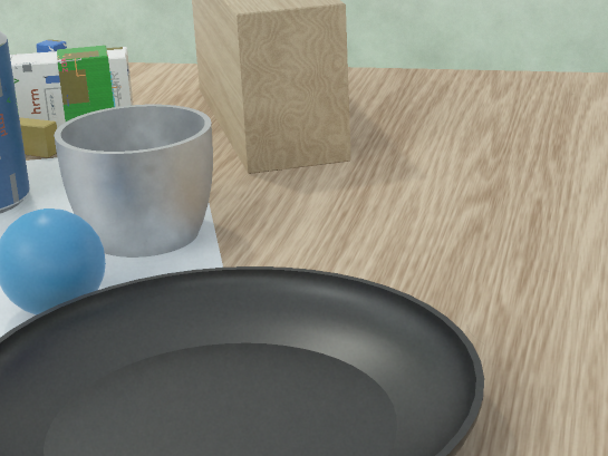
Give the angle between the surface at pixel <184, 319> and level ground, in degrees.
26°
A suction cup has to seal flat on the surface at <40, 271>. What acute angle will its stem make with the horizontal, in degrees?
14°
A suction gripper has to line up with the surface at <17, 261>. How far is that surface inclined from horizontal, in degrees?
65°
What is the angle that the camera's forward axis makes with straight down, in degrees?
67°
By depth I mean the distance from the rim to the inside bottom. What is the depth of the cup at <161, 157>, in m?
0.062 metres
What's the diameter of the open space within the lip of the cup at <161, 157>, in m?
0.084 metres
